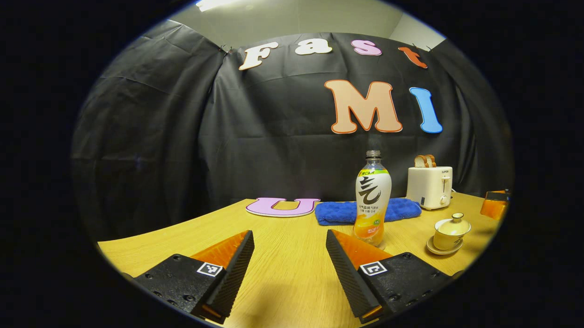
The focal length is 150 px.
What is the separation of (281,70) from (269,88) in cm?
17.0

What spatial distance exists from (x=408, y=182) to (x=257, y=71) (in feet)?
3.917

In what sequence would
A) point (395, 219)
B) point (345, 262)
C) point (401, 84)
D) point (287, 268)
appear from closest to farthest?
point (345, 262) → point (287, 268) → point (395, 219) → point (401, 84)

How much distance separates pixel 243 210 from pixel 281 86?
0.795m

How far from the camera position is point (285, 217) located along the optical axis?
466mm

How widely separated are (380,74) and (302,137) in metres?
0.665

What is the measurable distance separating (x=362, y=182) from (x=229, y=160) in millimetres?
787

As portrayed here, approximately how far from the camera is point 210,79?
828 millimetres

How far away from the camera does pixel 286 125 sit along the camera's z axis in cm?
79.8

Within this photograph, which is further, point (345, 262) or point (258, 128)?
point (258, 128)

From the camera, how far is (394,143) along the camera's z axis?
0.644 meters

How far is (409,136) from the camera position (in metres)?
0.613

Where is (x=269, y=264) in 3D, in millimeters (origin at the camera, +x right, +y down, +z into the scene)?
(-37, 188, 193)

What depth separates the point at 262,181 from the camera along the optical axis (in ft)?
2.740

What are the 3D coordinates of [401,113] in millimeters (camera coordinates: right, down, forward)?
(596, -318, 615)

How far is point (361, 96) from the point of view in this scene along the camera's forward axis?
2.183ft

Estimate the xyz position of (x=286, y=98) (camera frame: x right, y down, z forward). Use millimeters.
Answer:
(-31, -432, 792)

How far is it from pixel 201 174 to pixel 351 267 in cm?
93.8

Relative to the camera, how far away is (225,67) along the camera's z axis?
0.912 meters

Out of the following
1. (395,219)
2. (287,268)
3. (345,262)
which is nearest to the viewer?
(345,262)

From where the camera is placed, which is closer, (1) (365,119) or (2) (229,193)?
(1) (365,119)

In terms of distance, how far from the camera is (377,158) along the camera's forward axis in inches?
8.93

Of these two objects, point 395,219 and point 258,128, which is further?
point 258,128
